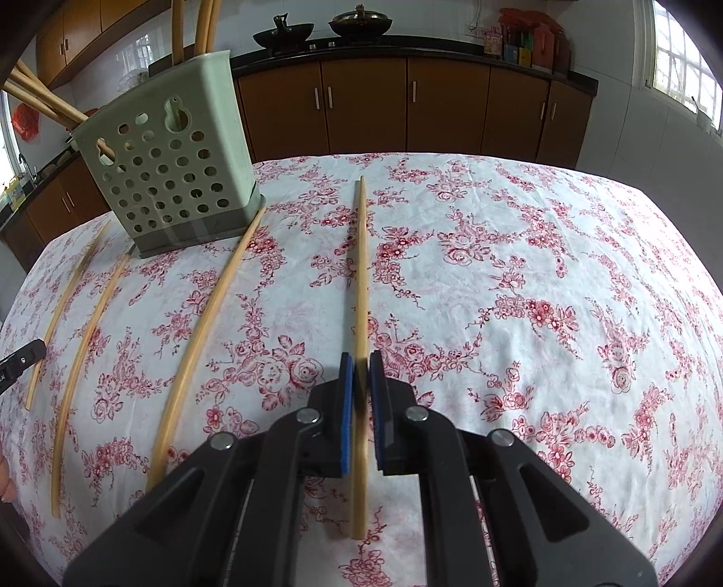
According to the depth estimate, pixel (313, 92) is 39 inches from the camera.
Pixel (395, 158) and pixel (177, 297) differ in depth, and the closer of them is pixel (177, 297).
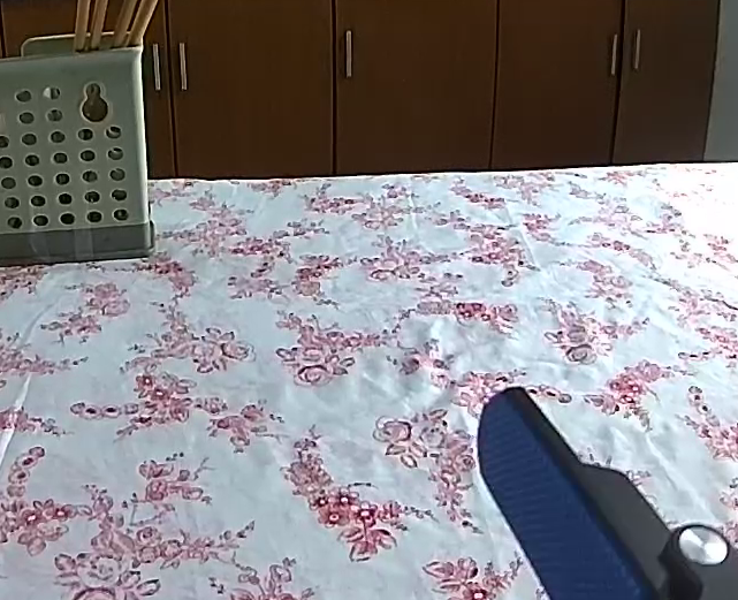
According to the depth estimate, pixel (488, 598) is 10 inches from the camera.
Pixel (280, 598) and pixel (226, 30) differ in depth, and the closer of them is pixel (280, 598).
